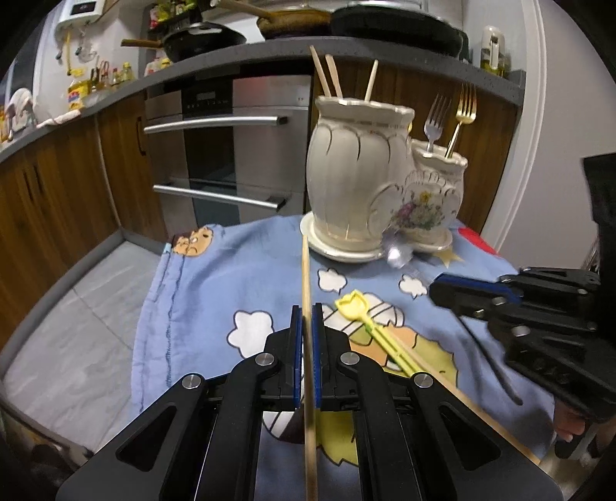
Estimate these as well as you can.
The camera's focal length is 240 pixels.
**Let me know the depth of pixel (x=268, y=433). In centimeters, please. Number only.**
11

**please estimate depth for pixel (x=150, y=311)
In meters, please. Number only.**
0.16

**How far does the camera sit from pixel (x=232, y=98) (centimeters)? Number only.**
46

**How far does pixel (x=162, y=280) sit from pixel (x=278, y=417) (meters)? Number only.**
0.16

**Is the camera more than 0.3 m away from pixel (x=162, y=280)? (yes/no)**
No

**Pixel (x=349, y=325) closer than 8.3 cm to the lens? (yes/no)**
No

